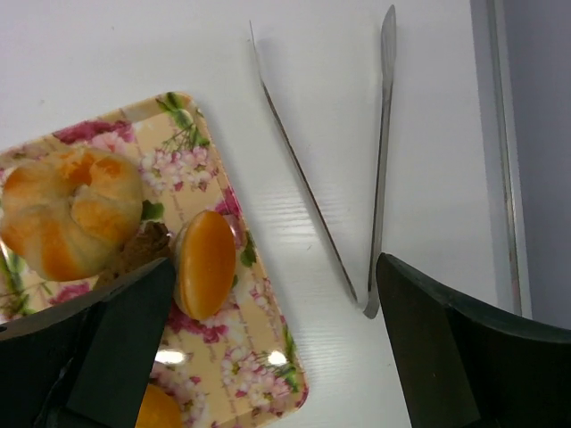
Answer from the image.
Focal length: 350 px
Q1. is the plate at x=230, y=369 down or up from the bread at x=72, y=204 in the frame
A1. Down.

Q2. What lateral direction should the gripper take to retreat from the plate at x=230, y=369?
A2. Right.

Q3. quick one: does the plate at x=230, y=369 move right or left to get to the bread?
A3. Left.

